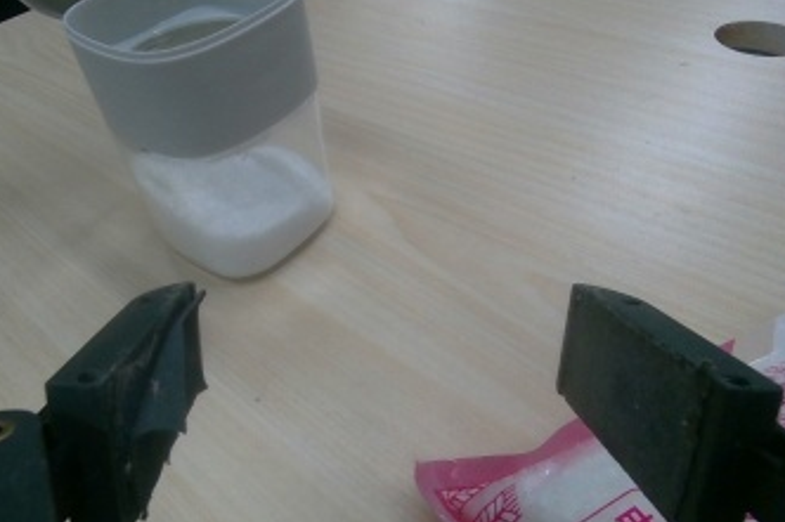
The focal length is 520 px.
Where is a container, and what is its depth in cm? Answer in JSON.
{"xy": [218, 135], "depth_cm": 17.2}
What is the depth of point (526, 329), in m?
0.196
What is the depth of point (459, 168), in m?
0.264
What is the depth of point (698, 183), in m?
0.239
